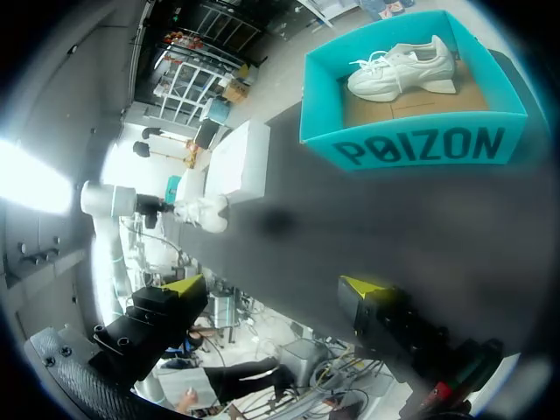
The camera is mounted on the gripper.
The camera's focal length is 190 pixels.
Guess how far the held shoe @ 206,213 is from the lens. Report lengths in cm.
45.2
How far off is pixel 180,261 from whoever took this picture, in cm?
358.0
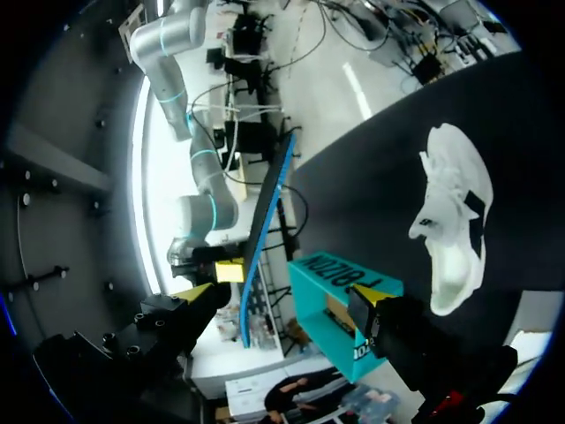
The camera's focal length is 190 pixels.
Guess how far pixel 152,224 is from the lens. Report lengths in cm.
260.4
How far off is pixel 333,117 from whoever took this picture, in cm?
157.6
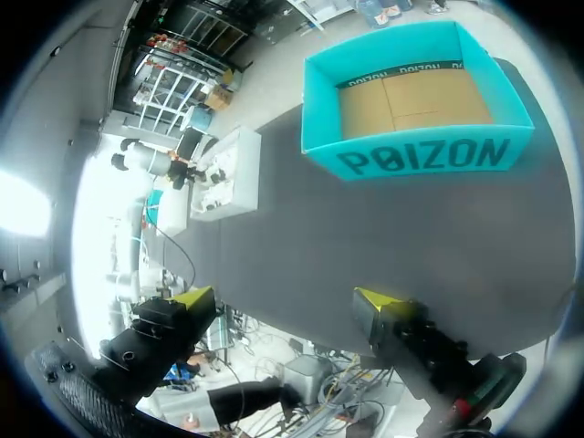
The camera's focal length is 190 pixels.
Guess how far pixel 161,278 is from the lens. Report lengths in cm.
352.8
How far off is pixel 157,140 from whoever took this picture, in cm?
380.9
